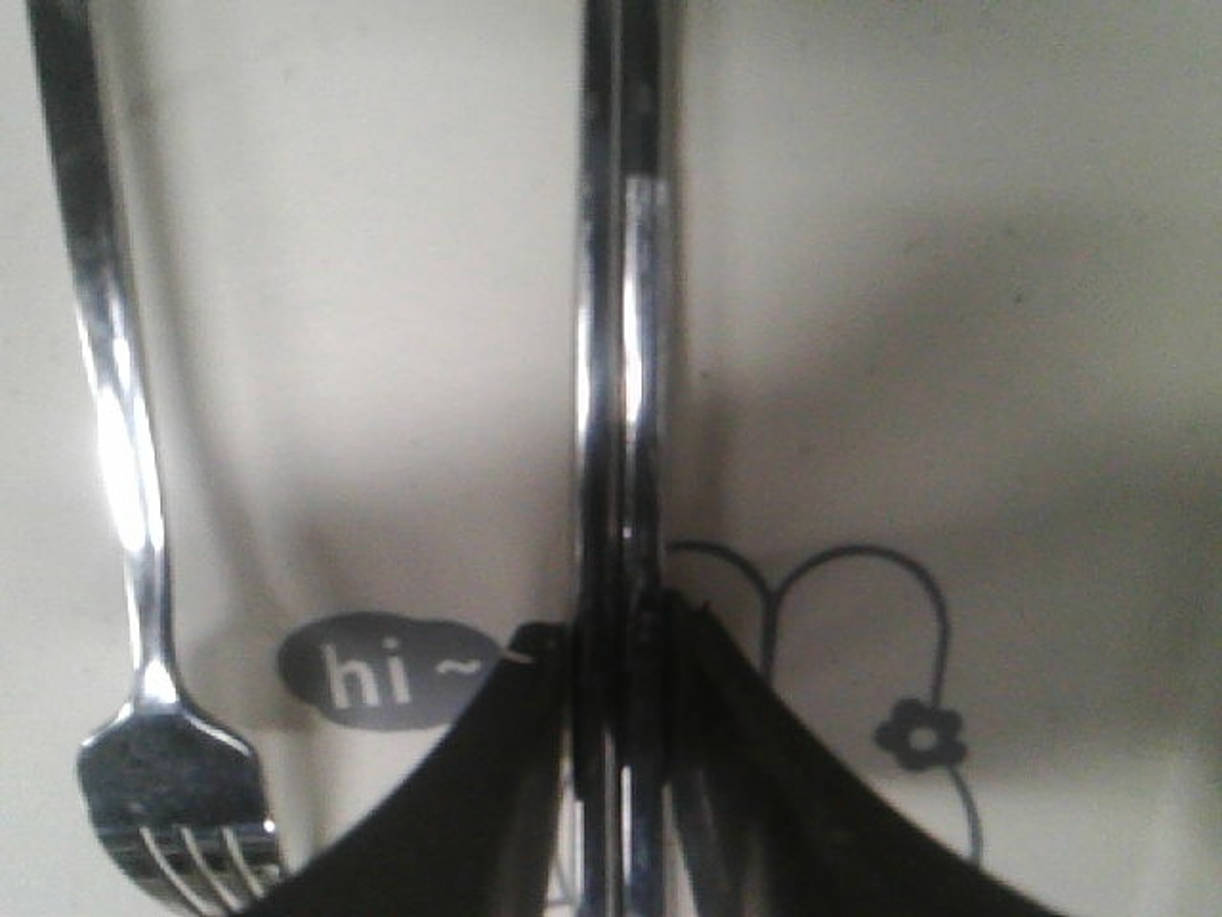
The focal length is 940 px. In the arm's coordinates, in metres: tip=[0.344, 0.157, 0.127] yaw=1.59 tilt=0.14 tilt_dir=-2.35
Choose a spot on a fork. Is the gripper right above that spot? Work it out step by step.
Fork: pixel (172, 784)
Where the gripper would land: (633, 667)
Error right in the image ≈ -0.056 m
Error up in the image ≈ -0.009 m
Image right, in the arm's axes = (cos(yaw), sin(yaw)) = (cos(1.59), sin(1.59)) = (-0.019, 1.000)
Image up, in the arm's axes = (-sin(yaw), cos(yaw)) = (-1.000, -0.019)
Move = error right * image right + error up * image up = -0.056 * (-0.019, 1.000) + (-0.009) * (-1.000, -0.019) = (0.010, -0.056) m
New position = tip + move = (0.344, 0.157) + (0.010, -0.056) = (0.354, 0.101) m
Distance to move = sqrt(0.010^2 + (-0.056)^2) = 0.057 m
Lined up (within 0.02 m)? 0.057 >= 0.02, so no
